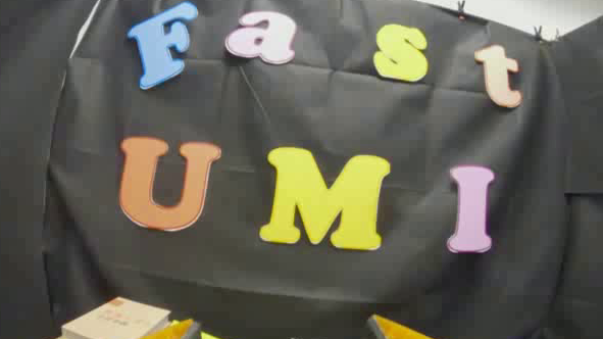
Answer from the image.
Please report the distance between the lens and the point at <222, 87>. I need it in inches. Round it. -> 37 inches
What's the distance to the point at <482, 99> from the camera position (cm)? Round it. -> 92 centimetres
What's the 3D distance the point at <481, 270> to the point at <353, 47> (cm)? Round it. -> 87 centimetres
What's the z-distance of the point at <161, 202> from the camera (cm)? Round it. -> 88 centimetres
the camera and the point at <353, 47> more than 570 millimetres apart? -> Yes
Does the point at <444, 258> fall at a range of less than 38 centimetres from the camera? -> No
